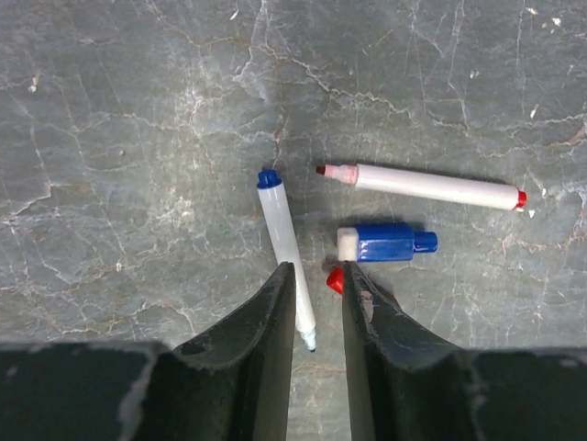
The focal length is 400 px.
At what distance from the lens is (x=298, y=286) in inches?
6.52

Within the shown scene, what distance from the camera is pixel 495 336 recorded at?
188mm

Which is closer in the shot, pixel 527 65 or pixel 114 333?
pixel 527 65

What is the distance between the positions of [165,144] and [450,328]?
0.492ft

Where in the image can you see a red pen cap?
(334, 279)

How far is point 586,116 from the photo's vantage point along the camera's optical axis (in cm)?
15.0

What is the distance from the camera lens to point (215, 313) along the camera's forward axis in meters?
0.176

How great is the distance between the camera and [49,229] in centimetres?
15.9

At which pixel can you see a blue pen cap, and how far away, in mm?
[269,179], 148 mm

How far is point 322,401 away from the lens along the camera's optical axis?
19.7cm

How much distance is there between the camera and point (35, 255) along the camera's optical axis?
16.3 centimetres

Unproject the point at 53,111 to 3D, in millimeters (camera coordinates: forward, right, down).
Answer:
(144, -83, -38)

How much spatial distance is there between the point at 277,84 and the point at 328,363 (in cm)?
12.8

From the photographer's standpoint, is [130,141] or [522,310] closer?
[130,141]

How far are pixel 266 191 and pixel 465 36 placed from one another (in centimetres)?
9.1

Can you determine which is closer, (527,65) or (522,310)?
(527,65)

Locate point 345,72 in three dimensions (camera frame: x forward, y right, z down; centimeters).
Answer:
(14.1, 1.9, -5.3)

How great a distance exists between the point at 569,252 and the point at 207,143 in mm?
165

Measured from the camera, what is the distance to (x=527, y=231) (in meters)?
0.167
